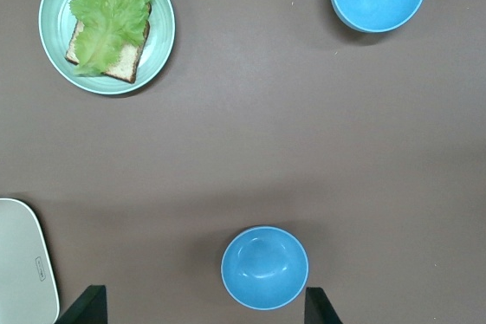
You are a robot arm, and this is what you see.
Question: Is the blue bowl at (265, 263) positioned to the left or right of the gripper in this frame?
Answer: right

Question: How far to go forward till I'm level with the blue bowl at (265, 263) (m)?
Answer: 0.386 meters

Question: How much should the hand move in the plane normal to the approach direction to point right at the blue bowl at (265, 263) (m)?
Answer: 0.071 meters right, then 0.133 meters down

